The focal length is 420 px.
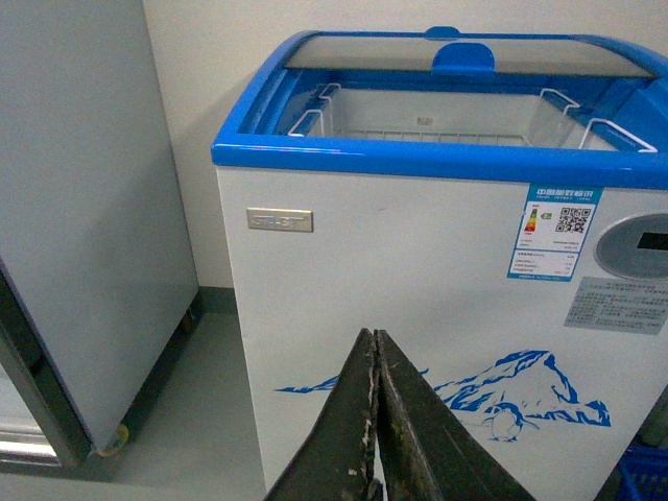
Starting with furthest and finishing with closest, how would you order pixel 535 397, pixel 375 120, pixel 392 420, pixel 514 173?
1. pixel 375 120
2. pixel 535 397
3. pixel 514 173
4. pixel 392 420

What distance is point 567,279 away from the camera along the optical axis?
412 millimetres

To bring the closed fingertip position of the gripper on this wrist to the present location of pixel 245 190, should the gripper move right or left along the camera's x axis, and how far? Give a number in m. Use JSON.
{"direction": "left", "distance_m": 0.096}

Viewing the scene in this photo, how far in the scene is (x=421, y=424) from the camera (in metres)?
0.069

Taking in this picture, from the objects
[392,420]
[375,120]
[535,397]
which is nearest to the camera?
[392,420]

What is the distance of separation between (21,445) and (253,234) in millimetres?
690

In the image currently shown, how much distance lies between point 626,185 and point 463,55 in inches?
11.84

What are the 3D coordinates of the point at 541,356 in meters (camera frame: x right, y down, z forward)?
(0.235, 0.113, 0.468)

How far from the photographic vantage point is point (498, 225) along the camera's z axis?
0.391 metres

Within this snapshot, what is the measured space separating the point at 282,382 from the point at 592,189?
0.412m

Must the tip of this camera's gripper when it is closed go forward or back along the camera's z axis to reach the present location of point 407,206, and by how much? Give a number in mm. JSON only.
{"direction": "forward", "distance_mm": 293}

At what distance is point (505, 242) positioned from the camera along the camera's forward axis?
0.399 m

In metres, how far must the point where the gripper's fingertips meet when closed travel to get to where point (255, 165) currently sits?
0.322

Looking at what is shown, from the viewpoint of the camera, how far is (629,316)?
0.426 metres

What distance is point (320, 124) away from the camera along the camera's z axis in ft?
2.051

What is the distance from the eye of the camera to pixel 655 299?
411 mm

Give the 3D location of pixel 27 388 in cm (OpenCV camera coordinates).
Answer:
(-48.1, 20.8, 64.9)

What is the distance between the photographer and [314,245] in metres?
0.433

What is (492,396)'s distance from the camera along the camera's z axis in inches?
20.09

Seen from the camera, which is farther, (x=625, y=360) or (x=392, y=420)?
(x=625, y=360)

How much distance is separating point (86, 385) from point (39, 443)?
14.2 cm

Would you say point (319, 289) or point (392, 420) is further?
point (319, 289)

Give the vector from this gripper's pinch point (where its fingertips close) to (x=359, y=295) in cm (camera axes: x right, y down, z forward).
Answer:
(1.9, 2.2, 35.4)

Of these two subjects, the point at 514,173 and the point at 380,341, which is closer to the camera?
the point at 380,341

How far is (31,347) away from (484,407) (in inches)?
26.03

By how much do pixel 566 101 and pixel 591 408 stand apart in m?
0.482

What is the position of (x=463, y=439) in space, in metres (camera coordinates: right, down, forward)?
(0.021, 0.029, 0.066)
